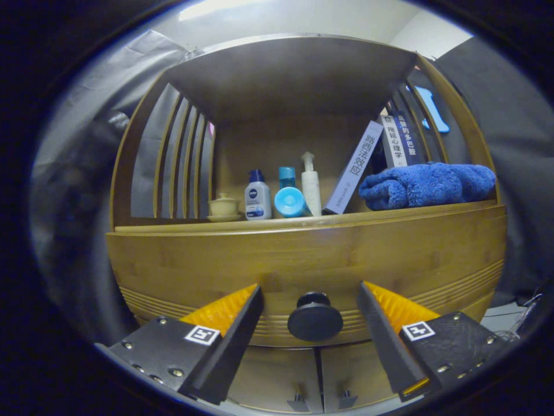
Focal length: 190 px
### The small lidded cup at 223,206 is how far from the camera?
0.445 m

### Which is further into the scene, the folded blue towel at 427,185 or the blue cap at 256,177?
the blue cap

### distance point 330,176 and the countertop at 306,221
0.402 m

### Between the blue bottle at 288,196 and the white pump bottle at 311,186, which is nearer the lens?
the blue bottle

